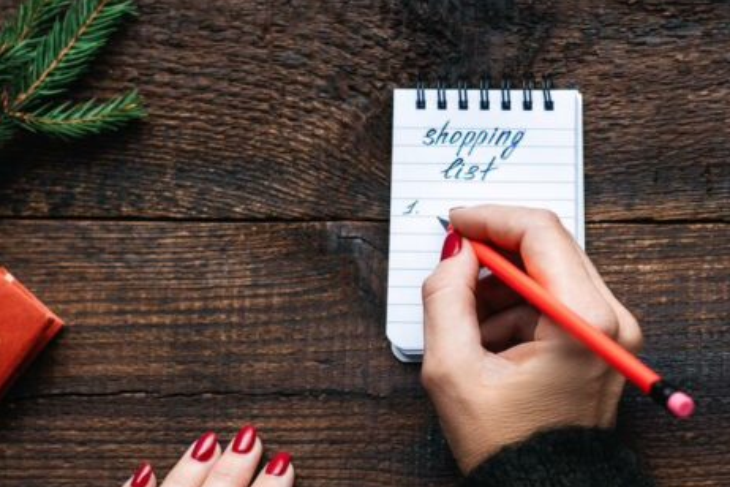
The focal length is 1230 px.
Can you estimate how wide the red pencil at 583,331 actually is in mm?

8 mm

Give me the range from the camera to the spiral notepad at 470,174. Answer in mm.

659 mm

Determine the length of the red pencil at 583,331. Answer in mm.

143 mm

